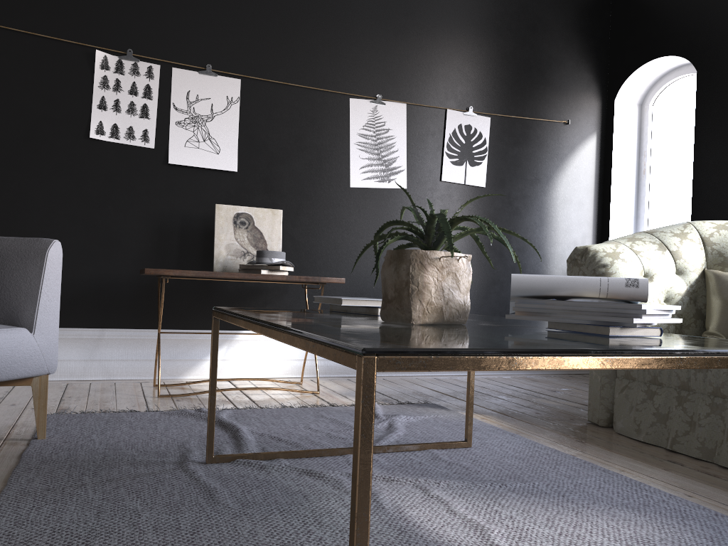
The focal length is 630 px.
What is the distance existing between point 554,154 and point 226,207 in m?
2.89

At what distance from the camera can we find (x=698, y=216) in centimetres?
466

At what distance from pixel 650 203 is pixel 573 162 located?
30.7 inches

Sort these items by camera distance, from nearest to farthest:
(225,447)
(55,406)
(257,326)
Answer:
(257,326) → (225,447) → (55,406)

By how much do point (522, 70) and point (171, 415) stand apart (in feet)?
13.0

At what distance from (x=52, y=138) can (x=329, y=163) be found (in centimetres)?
182

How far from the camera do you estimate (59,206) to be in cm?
395

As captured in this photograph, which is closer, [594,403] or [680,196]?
[594,403]

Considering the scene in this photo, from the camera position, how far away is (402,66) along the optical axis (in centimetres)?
483

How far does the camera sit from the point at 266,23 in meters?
4.42

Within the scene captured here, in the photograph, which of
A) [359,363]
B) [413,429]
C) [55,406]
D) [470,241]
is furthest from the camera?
[470,241]

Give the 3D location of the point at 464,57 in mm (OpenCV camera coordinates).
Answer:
(802, -1821, 5026)

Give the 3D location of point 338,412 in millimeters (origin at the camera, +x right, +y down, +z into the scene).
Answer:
(-134, 658, 3264)

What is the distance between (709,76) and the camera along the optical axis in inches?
182

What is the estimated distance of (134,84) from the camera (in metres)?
4.10

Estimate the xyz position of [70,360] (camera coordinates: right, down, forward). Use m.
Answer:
(-1.84, 0.47, 3.96)

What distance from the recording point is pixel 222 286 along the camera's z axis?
14.2 ft

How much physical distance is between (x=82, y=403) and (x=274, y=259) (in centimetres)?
131

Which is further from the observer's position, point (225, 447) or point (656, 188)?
point (656, 188)

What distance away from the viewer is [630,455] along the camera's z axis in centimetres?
266

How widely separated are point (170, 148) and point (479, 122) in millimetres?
2416

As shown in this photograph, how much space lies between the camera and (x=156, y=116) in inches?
164
